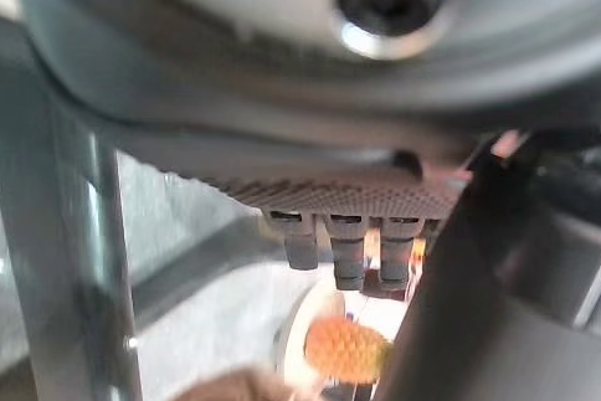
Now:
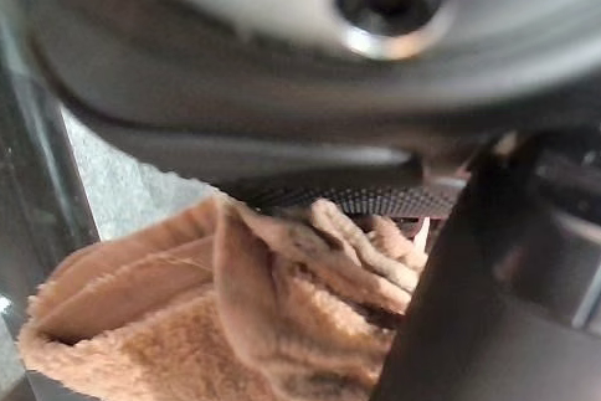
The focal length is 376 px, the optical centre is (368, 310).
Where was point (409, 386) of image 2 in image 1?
on the gripper
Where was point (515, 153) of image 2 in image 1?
on the gripper
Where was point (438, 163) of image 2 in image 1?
on the gripper
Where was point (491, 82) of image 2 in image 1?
on the gripper
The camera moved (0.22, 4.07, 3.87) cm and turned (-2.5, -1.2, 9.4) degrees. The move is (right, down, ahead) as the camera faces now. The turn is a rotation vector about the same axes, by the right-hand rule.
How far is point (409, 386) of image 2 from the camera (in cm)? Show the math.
Match in image 1: it moves with the camera, so can't triangulate
Depth by eye ≈ 6.9 cm
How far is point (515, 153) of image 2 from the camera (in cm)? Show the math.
Match in image 1: it moves with the camera, so can't triangulate
Depth by eye ≈ 5.6 cm
